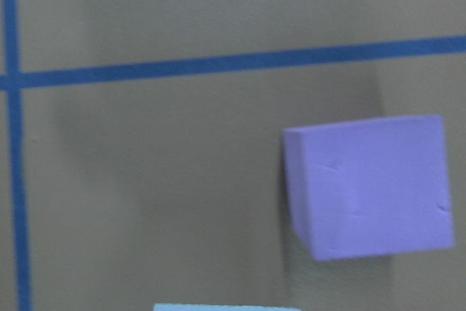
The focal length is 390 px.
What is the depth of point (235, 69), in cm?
23.7
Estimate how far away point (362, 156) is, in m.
0.175
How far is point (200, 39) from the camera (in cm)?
23.8
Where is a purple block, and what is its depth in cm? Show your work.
Pixel: (368, 182)
Edge pixels: (362, 120), (374, 255)
Size in pixels = √((374 − 362)² + (255 − 120)²) = 136 px
Real size ≈ 6.0 cm
Depth = focal length × real size ÷ size in pixels = 390 × 6.0 ÷ 136 = 17.2 cm
